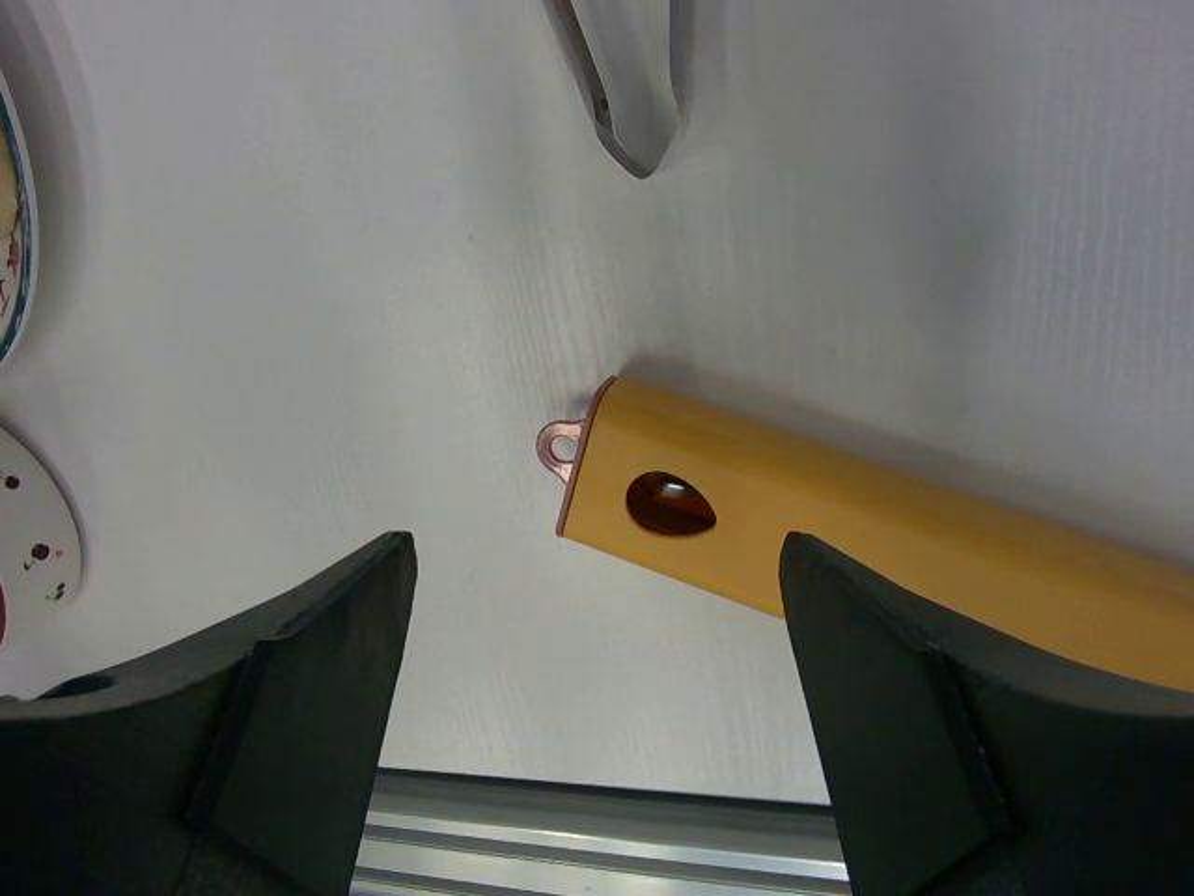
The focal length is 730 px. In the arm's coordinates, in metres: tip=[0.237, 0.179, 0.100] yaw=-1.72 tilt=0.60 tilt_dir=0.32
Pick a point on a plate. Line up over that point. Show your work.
Plate: pixel (19, 256)
Going straight down, the gripper lands at: (664, 451)
Gap right in the picture ≈ -0.229 m
Gap up in the picture ≈ 0.052 m
Picture right, in the arm's axes = (cos(yaw), sin(yaw)) = (cos(-1.72), sin(-1.72)) = (-0.149, -0.989)
Picture up, in the arm's axes = (-sin(yaw), cos(yaw)) = (0.989, -0.149)
Move = gap right × picture right + gap up × picture up = -0.229 × (-0.149, -0.989) + 0.052 × (0.989, -0.149) = (0.086, 0.219) m
Goal = tip + move = (0.237, 0.179) + (0.086, 0.219) = (0.323, 0.398) m
Distance to move = √(0.086² + 0.219²) = 0.235 m
Lined up before moving (within 0.02 m)? 0.235 ≥ 0.02, so no
